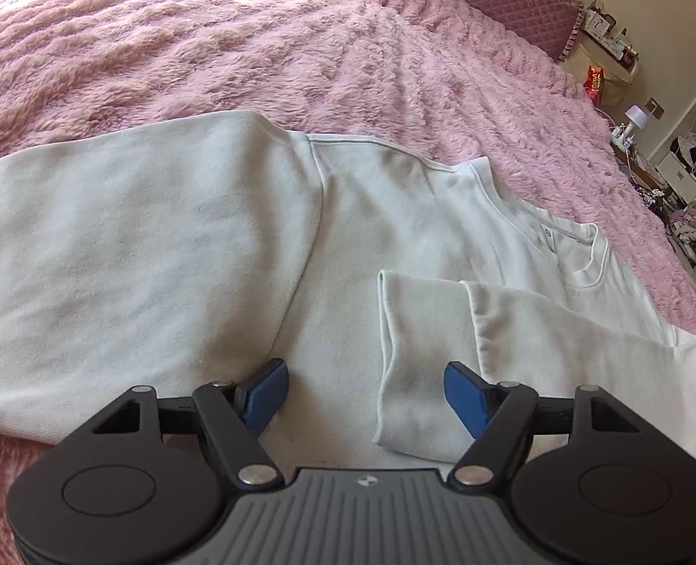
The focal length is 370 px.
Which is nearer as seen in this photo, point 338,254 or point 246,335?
point 246,335

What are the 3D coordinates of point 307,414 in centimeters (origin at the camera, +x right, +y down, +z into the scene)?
(-1.6, 5.3, 14.0)

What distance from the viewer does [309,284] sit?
0.177 meters

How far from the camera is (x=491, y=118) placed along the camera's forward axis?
52.6 cm

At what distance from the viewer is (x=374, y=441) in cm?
14.0

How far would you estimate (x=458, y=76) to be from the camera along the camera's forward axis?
622 mm

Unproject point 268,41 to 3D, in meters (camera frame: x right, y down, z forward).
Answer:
(-0.102, -0.300, 0.382)

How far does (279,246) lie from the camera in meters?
0.182

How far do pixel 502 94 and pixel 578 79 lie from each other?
119.5 centimetres

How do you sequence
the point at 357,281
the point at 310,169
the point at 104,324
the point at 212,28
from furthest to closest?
the point at 212,28 → the point at 310,169 → the point at 357,281 → the point at 104,324

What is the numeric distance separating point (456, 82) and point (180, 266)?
636 mm

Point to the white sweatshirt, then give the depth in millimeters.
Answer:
(167, 247), 160 millimeters

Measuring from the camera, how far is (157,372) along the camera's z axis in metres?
0.123

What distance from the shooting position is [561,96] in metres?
1.073

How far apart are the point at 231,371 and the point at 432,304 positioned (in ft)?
0.367

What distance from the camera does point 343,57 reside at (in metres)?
0.447

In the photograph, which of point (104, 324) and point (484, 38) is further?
point (484, 38)

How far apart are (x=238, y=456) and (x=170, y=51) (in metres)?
0.395
